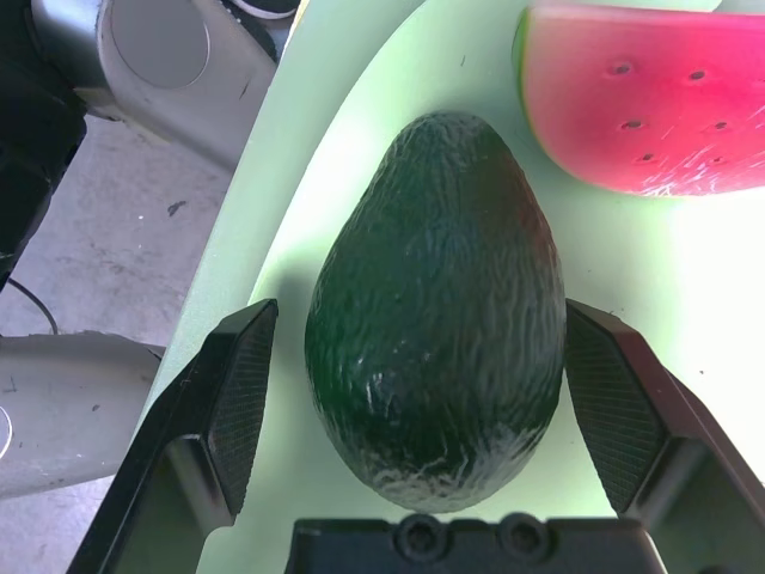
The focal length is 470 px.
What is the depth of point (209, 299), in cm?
13.6
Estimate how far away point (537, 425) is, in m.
0.099
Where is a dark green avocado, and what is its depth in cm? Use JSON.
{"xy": [435, 306], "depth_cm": 9.3}
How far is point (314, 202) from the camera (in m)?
0.140
